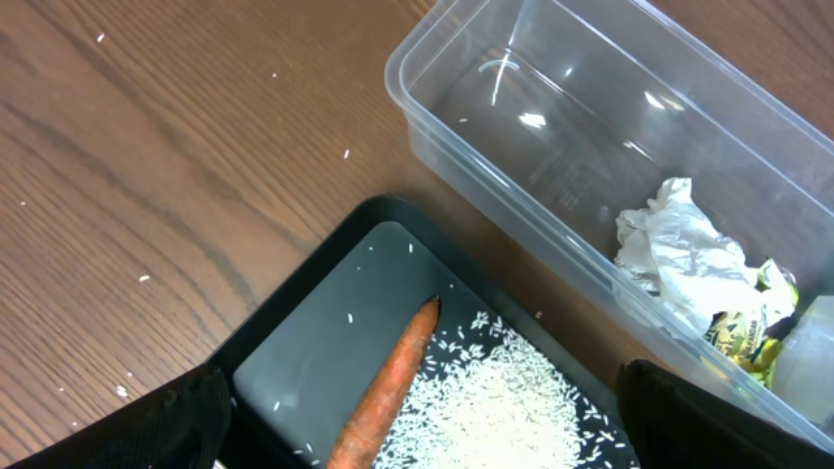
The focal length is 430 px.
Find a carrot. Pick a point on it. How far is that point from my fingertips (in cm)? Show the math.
Where the fingertips would meet: pixel (415, 385), depth ≈ 9.5 cm
Carrot: pixel (366, 429), depth ≈ 26.2 cm
Ahead = object depth - fingertip depth = 26.2 - 9.5 = 16.7 cm
Right of the fingertips ≈ -3.2 cm
Down from the fingertips ≈ 8.7 cm
Distance = √(ahead² + right² + down²) = √(16.7² + (-3.2)² + 8.7²) = 19.1 cm
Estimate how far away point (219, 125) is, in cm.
31.2
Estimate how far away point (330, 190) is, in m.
0.308
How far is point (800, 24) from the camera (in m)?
0.343
